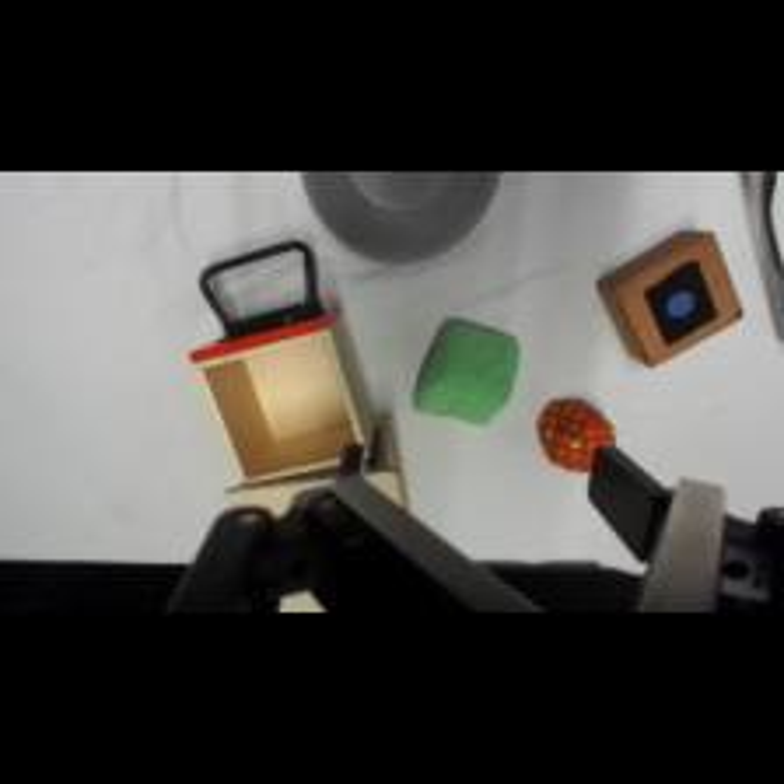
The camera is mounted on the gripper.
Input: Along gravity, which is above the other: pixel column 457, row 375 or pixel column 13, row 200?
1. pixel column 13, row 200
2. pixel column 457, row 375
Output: 2
